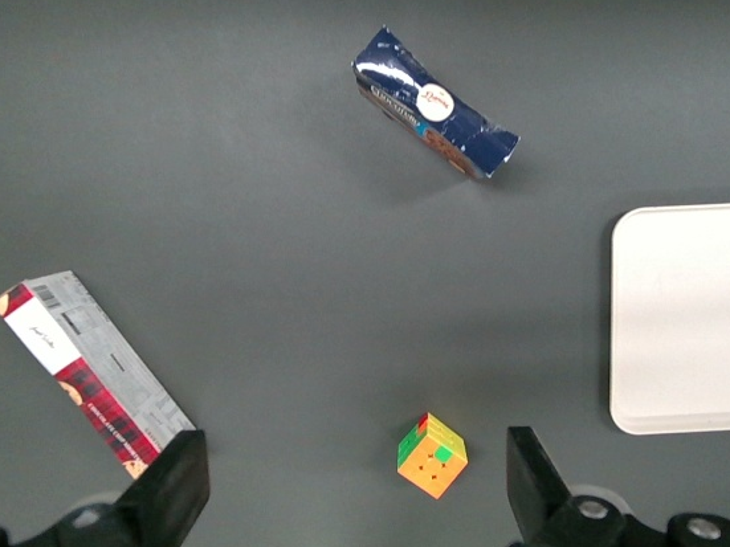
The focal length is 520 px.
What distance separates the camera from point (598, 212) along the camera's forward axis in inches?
21.25

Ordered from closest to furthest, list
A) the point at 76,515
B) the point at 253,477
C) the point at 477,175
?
1. the point at 76,515
2. the point at 477,175
3. the point at 253,477

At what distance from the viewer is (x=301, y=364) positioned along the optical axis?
587mm

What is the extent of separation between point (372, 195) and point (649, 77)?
312mm

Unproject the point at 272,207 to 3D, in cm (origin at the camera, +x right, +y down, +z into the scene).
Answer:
(-9.9, -7.1, 55.6)

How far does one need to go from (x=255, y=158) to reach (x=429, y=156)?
18.5 cm

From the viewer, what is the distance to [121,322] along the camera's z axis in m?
0.59

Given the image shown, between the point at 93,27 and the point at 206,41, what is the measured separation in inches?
4.52

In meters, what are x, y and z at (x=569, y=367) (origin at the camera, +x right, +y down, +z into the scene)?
(0.231, 0.107, 0.572)

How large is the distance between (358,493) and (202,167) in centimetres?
41.3

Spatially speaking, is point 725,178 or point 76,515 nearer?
point 76,515

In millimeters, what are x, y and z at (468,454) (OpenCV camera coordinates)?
(121, 212, 598)

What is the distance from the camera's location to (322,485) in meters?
0.61

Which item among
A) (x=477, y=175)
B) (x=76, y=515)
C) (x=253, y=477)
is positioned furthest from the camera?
(x=253, y=477)

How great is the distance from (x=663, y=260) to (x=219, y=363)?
0.51 m

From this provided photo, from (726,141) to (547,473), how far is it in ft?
1.83

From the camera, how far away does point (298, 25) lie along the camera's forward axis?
20.54 inches

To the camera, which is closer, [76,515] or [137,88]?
[76,515]

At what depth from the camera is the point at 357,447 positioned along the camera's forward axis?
1.975 feet

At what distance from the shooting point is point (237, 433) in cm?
60.6

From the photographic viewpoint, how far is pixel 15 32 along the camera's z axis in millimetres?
535

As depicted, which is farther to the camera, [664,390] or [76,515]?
[664,390]

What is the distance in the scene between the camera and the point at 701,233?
1.758 feet
